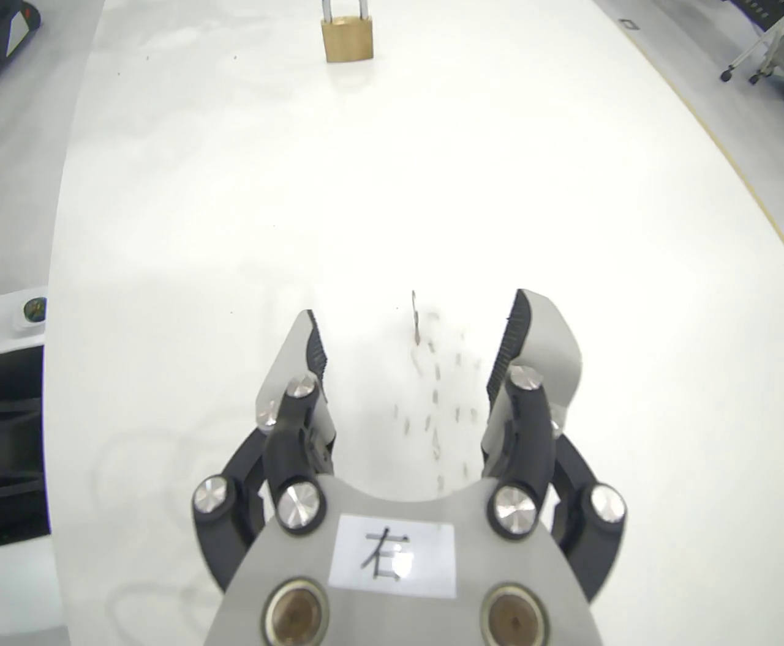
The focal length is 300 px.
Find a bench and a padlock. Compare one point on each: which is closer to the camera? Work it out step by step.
Bench: pixel (184, 183), depth ≈ 21.7 cm
Padlock: pixel (349, 41), depth ≈ 24.7 cm
Depths: 21.7 < 24.7
Closer to the camera: bench
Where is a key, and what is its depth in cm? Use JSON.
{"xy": [414, 317], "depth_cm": 18.4}
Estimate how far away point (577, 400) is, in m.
0.171
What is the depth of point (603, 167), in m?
0.230
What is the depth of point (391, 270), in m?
0.195
